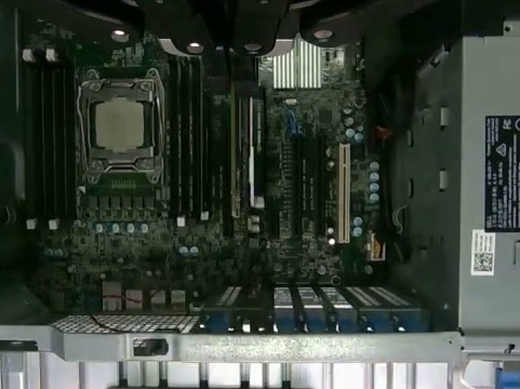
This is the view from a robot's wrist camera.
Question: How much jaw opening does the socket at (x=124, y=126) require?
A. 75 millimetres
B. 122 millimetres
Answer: A

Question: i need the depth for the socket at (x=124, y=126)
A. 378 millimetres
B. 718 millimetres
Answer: A

